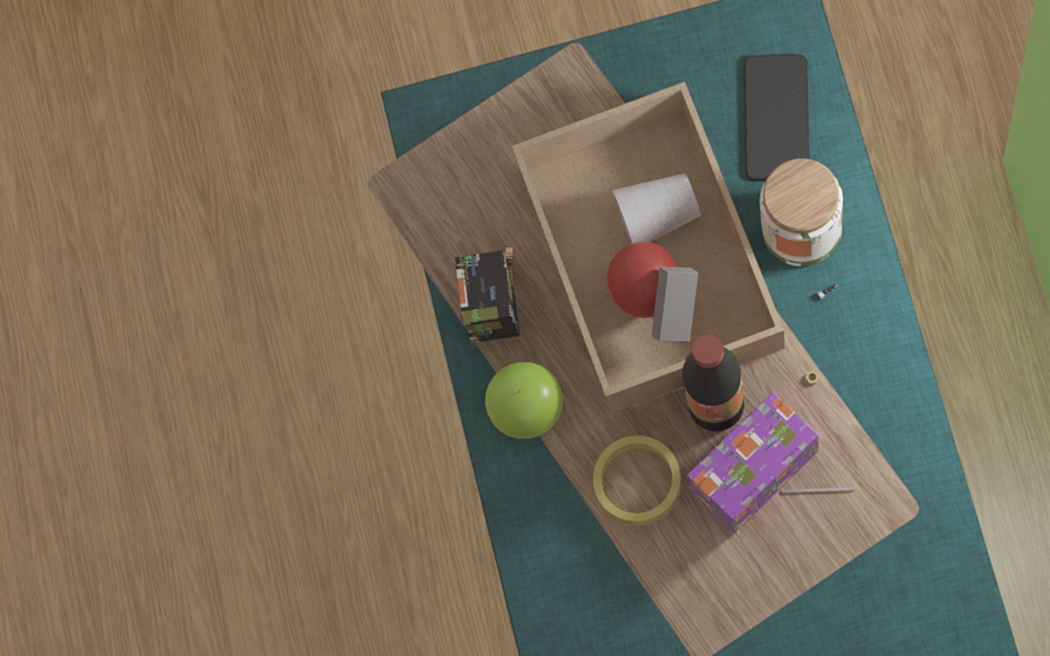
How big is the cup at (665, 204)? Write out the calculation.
Actual size ≈ 8.3 cm
Endpoints: (622, 219), (694, 195)
Size in the image = √((694 - 622)² + (219 - 195)²) = 76 px
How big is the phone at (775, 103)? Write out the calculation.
Actual size ≈ 12.8 cm
Endpoints: (775, 55), (777, 166)
Size in the image = √((777 - 775)² + (166 - 55)²) = 111 px
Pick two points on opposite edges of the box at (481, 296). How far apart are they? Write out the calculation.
Actual size ≈ 5.7 cm
Endpoints: (460, 299), (513, 293)
Size in the image = √((513 - 460)² + (299 - 293)²) = 53 px
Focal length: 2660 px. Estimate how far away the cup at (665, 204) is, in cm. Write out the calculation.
Depth = focal length × actual size / size in the image = 2660 × 8.3 / 76 = 290.5 cm
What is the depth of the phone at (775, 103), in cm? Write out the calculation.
Depth = focal length × actual size / size in the image = 2660 × 12.8 / 111 = 306.7 cm
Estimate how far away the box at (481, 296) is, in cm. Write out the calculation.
Depth = focal length × actual size / size in the image = 2660 × 5.7 / 53 = 286.1 cm
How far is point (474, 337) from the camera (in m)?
2.889
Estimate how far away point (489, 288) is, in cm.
283.9
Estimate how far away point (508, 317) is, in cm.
283.2
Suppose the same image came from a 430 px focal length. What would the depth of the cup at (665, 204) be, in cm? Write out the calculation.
Depth = focal length × actual size / size in the image = 430 × 8.3 / 76 = 47.0 cm
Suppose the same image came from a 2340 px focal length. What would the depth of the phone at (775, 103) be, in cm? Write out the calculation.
Depth = focal length × actual size / size in the image = 2340 × 12.8 / 111 = 269.8 cm
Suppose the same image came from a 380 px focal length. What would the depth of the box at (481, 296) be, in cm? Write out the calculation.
Depth = focal length × actual size / size in the image = 380 × 5.7 / 53 = 40.9 cm
